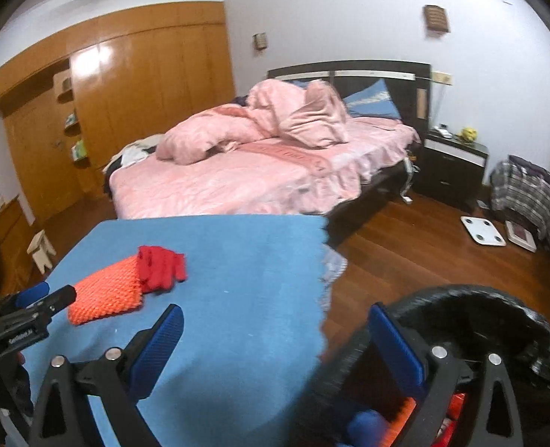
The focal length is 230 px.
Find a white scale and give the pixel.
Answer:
(482, 230)

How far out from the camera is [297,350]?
206mm

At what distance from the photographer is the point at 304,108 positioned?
37.02 inches

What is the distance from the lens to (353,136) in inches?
46.40

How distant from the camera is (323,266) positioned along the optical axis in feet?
1.029

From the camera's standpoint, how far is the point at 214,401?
6.26 inches

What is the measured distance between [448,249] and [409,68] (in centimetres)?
147.6

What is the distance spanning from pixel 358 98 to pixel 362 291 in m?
1.585

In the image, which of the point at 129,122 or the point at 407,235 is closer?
the point at 407,235

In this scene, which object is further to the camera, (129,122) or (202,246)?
(129,122)

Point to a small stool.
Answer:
(41, 249)

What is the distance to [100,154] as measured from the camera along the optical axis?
2.212 metres

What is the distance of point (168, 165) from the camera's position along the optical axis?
3.404 ft

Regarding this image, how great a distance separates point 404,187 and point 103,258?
1715 millimetres

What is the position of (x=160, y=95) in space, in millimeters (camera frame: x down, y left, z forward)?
(-1764, 1528, 2476)

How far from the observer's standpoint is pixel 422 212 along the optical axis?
1.283m

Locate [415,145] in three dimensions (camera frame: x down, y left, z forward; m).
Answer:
(-0.599, -1.043, 1.420)

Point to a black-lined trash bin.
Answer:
(500, 309)

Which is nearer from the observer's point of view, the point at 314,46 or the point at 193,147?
the point at 193,147

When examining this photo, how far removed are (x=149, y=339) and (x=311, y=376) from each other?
0.171m

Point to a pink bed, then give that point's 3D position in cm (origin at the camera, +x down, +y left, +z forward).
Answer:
(257, 163), at (-22.9, 6.8, 86.0)

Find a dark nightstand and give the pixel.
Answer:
[454, 163]
